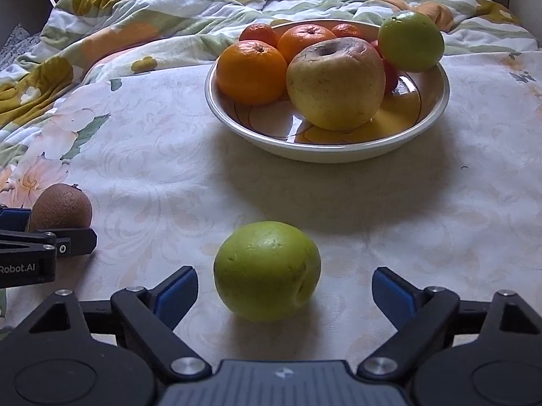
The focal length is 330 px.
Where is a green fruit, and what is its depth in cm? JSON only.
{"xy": [267, 270], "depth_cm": 12.1}
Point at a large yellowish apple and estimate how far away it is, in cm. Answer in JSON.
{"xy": [334, 82], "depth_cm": 19.5}
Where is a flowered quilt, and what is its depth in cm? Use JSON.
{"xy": [125, 26], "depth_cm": 72.9}
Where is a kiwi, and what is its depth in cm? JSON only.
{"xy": [63, 207], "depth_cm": 18.5}
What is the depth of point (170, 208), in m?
0.217
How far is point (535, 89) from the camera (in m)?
0.264
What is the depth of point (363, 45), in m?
0.200
